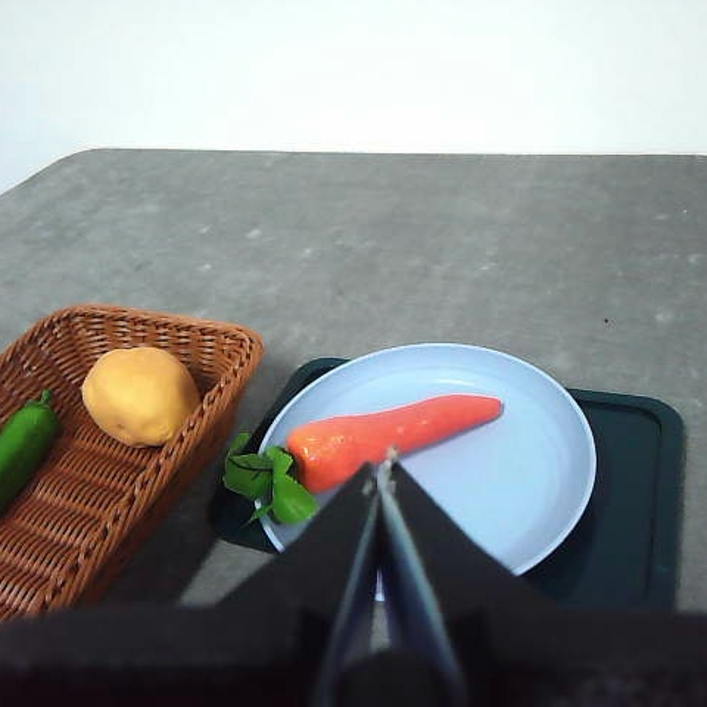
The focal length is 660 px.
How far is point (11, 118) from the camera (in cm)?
99.7
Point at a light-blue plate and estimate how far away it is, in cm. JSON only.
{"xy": [523, 488], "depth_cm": 38.7}
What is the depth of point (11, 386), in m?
0.476
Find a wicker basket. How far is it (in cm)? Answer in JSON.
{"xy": [75, 488], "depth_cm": 44.5}
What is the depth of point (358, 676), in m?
0.072
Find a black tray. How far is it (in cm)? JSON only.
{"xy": [634, 503], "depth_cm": 37.4}
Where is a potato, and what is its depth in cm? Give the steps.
Location: (140, 392)
Edge pixels: (108, 434), (171, 354)
Span in the image = √((171 - 108)² + (434 - 354)²) = 102 px
Physical span ≈ 6.6 cm
Depth = focal length × physical span / span in the image = 660 × 6.6 / 102 = 42.7 cm
